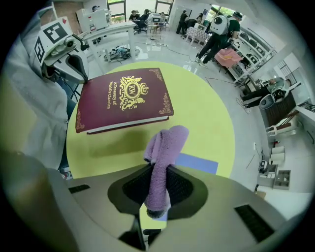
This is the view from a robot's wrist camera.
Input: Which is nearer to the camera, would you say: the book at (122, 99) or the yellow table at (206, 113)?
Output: the book
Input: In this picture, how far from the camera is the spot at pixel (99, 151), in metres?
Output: about 0.152 m
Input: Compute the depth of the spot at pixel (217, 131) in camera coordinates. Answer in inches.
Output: about 8.3 in
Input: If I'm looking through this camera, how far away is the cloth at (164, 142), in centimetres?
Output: about 10.3 cm
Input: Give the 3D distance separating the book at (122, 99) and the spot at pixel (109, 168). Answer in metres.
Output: about 0.170 m
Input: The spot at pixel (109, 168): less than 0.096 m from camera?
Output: no
